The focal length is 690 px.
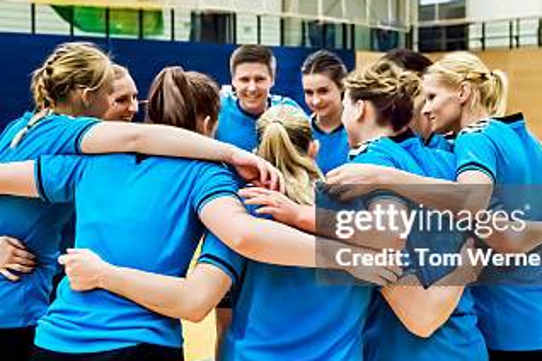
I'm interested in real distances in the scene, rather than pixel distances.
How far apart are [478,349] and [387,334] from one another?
0.30 meters

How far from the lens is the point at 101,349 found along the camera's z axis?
1.78 meters

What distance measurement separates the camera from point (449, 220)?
212cm

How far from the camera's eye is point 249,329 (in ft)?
5.87

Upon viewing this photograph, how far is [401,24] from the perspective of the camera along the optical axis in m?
23.6

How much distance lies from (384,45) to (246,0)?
5.65 metres

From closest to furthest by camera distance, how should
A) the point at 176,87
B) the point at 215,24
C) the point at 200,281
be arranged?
the point at 200,281, the point at 176,87, the point at 215,24

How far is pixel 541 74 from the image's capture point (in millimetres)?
21578

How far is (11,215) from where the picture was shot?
2260 mm

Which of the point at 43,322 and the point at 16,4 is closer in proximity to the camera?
the point at 43,322

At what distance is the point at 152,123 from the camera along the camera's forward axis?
6.89 feet

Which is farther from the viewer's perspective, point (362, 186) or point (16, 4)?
point (16, 4)

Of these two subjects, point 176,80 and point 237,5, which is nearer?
point 176,80

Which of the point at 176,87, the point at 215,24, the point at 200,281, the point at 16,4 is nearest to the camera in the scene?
the point at 200,281

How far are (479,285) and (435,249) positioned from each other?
0.40 metres

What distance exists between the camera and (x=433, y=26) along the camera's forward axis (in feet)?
77.3

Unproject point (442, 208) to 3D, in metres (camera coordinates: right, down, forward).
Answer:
(0.51, 0.08, 2.15)

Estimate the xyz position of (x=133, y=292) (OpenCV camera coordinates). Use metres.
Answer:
(-0.35, 0.28, 1.77)

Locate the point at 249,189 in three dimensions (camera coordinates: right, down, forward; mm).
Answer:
(-56, 23, 1799)

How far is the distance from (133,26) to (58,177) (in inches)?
596

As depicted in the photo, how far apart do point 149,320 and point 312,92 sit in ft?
8.00

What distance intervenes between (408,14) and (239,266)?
23.2 m

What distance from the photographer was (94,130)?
80.0 inches
